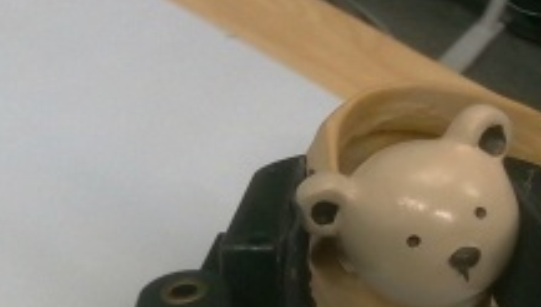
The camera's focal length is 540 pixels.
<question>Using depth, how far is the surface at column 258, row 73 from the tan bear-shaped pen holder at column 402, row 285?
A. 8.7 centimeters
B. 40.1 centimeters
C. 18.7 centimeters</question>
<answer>C</answer>
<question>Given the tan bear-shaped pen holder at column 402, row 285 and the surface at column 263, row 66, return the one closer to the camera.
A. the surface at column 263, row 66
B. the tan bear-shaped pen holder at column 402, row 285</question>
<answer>B</answer>
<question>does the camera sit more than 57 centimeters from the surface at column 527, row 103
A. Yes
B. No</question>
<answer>A</answer>
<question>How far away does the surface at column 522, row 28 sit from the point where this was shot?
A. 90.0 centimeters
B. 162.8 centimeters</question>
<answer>B</answer>
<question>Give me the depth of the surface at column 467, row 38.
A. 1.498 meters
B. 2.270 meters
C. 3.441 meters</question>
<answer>A</answer>
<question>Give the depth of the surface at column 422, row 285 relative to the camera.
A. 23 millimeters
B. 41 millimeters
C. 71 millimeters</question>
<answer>C</answer>
